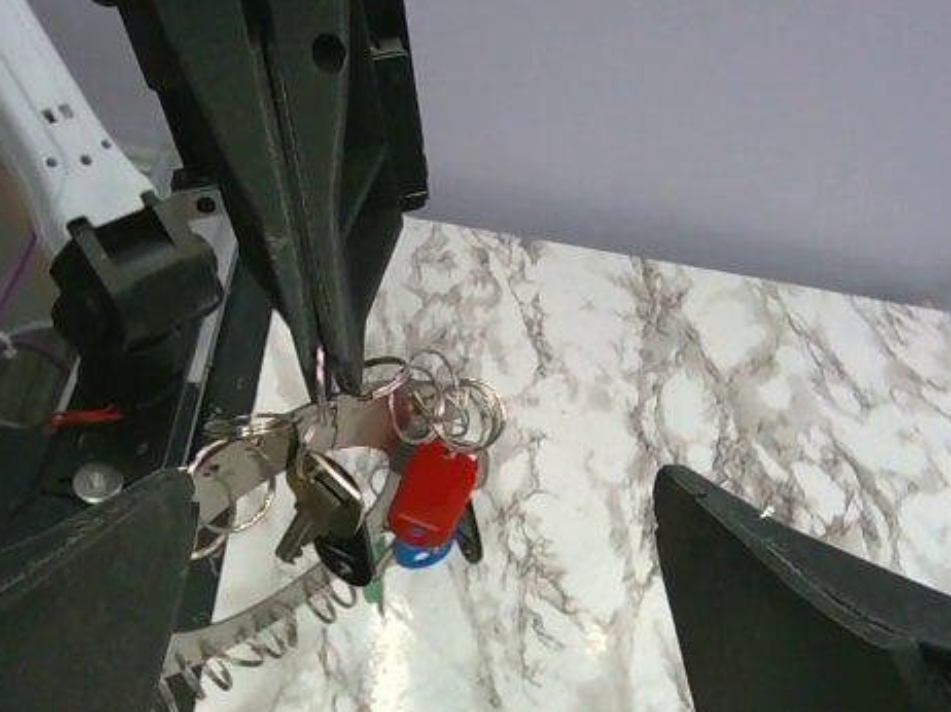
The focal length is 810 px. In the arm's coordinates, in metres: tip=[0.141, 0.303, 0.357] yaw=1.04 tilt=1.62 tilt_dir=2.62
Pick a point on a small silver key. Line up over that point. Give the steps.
Small silver key: at (330, 505)
Where the gripper would land: below the picture
Offset right in the picture ≈ -0.012 m
Offset up in the picture ≈ 0.029 m
Picture right, in the arm's axes = (cos(yaw), sin(yaw)) = (cos(1.04), sin(1.04)) = (0.506, 0.862)
Picture up, in the arm's axes = (-sin(yaw), cos(yaw)) = (-0.862, 0.506)
Move = offset right × picture right + offset up × picture up = -0.012 × (0.506, 0.862) + 0.029 × (-0.862, 0.506) = (-0.031, 0.004) m
Target = tip + move = (0.141, 0.303) + (-0.031, 0.004) = (0.110, 0.307) m
Distance to move = √((-0.031)² + 0.004²) = 0.031 m
Lined up before the move (within 0.02 m)? 0.031 ≥ 0.02, so no
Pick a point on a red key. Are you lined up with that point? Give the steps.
Red key: at (439, 478)
Where the gripper would land: below the picture
Offset right in the picture ≈ 0.015 m
Offset up in the picture ≈ 0.039 m
Picture right, in the arm's axes = (cos(yaw), sin(yaw)) = (cos(1.04), sin(1.04)) = (0.506, 0.862)
Picture up, in the arm's axes = (-sin(yaw), cos(yaw)) = (-0.862, 0.506)
Move = offset right × picture right + offset up × picture up = 0.015 × (0.506, 0.862) + 0.039 × (-0.862, 0.506) = (-0.026, 0.033) m
Target = tip + move = (0.141, 0.303) + (-0.026, 0.033) = (0.115, 0.336) m
Distance to move = √((-0.026)² + 0.033²) = 0.042 m
Lined up (within 0.02 m)? 0.042 ≥ 0.02, so no
